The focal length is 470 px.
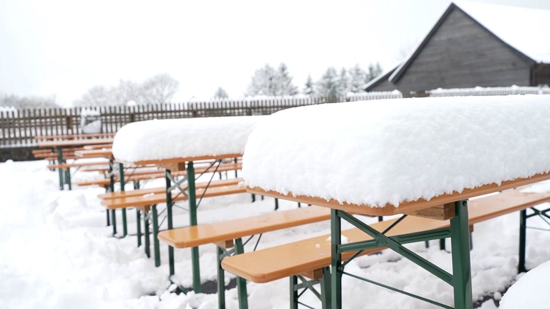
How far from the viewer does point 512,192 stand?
4.21 metres

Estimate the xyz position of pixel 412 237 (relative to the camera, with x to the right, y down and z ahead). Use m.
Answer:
(0.60, 0.36, 2.04)

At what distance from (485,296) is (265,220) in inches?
63.5

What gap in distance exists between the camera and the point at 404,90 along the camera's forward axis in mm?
25688

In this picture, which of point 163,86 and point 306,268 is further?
point 163,86

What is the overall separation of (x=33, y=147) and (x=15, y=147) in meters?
0.53

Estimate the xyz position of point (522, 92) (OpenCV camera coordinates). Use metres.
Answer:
(9.53, -2.40, 18.03)

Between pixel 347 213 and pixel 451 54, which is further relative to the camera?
pixel 451 54

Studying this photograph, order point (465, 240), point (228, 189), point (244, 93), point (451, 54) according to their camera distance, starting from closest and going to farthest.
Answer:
1. point (465, 240)
2. point (228, 189)
3. point (451, 54)
4. point (244, 93)

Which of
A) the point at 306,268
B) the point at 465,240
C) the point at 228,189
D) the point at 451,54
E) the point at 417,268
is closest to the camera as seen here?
the point at 465,240

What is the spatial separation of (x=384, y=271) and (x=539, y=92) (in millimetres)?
17039

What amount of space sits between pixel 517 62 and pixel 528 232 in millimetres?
17178

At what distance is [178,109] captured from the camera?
1708 cm

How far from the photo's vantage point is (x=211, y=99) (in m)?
18.2

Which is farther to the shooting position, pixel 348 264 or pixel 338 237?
pixel 348 264

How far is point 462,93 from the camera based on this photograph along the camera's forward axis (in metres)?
20.2

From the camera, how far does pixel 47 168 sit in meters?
11.1

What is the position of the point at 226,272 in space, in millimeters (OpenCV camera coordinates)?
(-408, 1000, 3951)

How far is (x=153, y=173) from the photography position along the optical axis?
6.78m

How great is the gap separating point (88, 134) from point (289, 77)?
1444 inches

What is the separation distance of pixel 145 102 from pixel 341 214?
169 feet

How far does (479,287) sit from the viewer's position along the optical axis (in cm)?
335

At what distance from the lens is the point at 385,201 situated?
4.31ft
